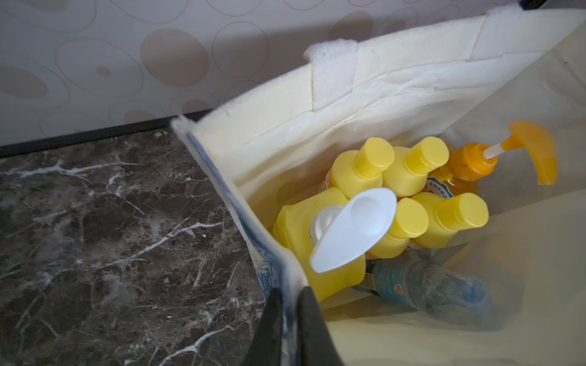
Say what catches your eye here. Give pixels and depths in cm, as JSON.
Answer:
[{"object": "white pump", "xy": [333, 234], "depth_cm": 10.1}]

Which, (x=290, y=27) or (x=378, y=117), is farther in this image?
(x=290, y=27)

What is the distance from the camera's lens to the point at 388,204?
0.360ft

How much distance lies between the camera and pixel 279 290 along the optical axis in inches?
3.55

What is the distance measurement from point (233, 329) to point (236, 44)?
44.5 cm

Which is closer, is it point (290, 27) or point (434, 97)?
point (434, 97)

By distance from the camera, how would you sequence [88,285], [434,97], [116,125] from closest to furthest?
[434,97], [88,285], [116,125]

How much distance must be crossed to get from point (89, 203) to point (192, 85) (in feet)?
0.87

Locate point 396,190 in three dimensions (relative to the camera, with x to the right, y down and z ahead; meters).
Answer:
(0.108, 0.008, 0.209)

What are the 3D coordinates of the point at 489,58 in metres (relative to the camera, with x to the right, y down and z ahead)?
(0.170, -0.100, 0.175)

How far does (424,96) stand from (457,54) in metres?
0.04

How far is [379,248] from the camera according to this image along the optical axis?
18.5 centimetres

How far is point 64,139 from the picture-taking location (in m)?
0.39

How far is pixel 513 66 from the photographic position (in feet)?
0.62

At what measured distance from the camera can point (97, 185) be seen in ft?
1.19

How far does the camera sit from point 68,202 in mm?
348

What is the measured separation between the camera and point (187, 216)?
0.37m

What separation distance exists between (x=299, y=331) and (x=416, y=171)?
0.18 m
